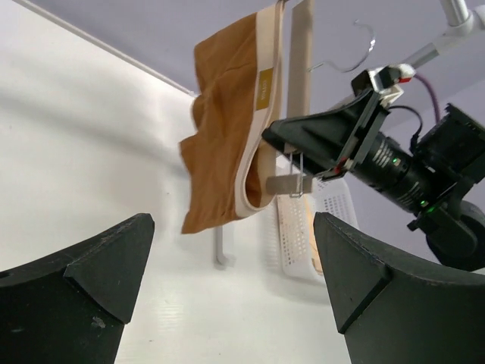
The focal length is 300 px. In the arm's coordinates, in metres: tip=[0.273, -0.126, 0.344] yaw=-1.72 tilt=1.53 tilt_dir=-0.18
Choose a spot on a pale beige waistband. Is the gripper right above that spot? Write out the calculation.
Pale beige waistband: at (246, 164)
Where the gripper would land: (45, 322)
Gap right in the image ≈ 0.090 m
Gap up in the image ≈ 0.140 m
Image right, in the arm's axes = (cos(yaw), sin(yaw)) = (cos(-1.72), sin(-1.72)) = (-0.149, -0.989)
Image up, in the arm's axes = (-sin(yaw), cos(yaw)) = (0.989, -0.149)
Move = gap right × image right + gap up × image up = 0.090 × (-0.149, -0.989) + 0.140 × (0.989, -0.149) = (0.125, -0.110) m
New position = tip + move = (0.273, -0.126) + (0.125, -0.110) = (0.398, -0.236) m
Length of the move = √(0.125² + (-0.110)²) = 0.167 m
Lined up (within 0.02 m)? 0.167 ≥ 0.02, so no
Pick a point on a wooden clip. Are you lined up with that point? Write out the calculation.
Wooden clip: at (291, 183)
Where the gripper would land: (45, 322)
Gap right in the image ≈ 0.131 m
Gap up in the image ≈ 0.119 m
Image right, in the arm's axes = (cos(yaw), sin(yaw)) = (cos(-1.72), sin(-1.72)) = (-0.149, -0.989)
Image up, in the arm's axes = (-sin(yaw), cos(yaw)) = (0.989, -0.149)
Move = gap right × image right + gap up × image up = 0.131 × (-0.149, -0.989) + 0.119 × (0.989, -0.149) = (0.098, -0.147) m
New position = tip + move = (0.273, -0.126) + (0.098, -0.147) = (0.371, -0.273) m
Length of the move = √(0.098² + (-0.147)²) = 0.177 m
Lined up (within 0.02 m)? 0.177 ≥ 0.02, so no
